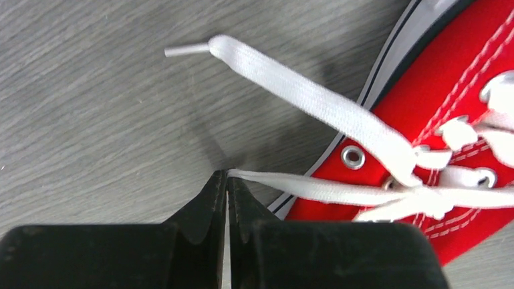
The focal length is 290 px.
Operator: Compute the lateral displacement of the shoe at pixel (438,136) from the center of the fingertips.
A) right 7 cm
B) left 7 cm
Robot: A
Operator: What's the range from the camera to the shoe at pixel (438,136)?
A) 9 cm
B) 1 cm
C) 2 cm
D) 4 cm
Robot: A
